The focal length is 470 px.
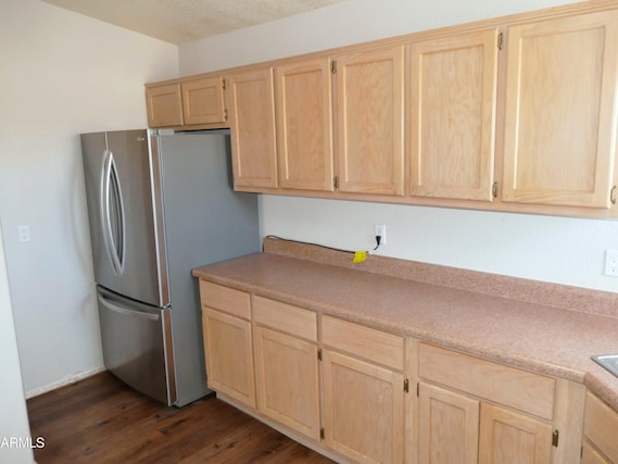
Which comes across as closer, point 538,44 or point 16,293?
point 538,44

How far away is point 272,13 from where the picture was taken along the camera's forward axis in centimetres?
284

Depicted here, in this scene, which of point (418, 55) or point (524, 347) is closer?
point (524, 347)

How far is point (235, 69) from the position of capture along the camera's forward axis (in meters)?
2.73

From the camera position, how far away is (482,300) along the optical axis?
2.14m

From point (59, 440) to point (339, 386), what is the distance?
5.45 feet

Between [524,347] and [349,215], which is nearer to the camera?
[524,347]

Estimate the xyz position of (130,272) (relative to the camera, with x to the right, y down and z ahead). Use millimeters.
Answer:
(-1094, 247, 2928)

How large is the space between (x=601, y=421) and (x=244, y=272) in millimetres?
1853

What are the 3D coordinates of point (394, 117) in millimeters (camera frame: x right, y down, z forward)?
(375, -498, 2070)

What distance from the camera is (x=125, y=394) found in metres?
3.12

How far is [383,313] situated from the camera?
2.02 metres

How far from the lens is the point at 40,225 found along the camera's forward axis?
3085 mm

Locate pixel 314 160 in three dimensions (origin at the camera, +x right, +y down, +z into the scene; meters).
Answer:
(0.03, -0.37, 2.43)

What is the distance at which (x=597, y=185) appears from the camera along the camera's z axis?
159 cm

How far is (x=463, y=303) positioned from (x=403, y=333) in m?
0.38

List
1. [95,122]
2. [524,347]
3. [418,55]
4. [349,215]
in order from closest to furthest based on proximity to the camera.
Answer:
1. [524,347]
2. [418,55]
3. [349,215]
4. [95,122]

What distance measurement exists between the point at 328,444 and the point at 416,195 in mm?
1267

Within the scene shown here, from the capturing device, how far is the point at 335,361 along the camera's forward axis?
2.18 m

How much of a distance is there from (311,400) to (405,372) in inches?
24.2

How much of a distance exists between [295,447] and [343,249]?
111cm

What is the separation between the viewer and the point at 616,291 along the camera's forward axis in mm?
1881

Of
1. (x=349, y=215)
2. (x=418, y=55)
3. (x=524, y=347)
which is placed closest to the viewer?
(x=524, y=347)
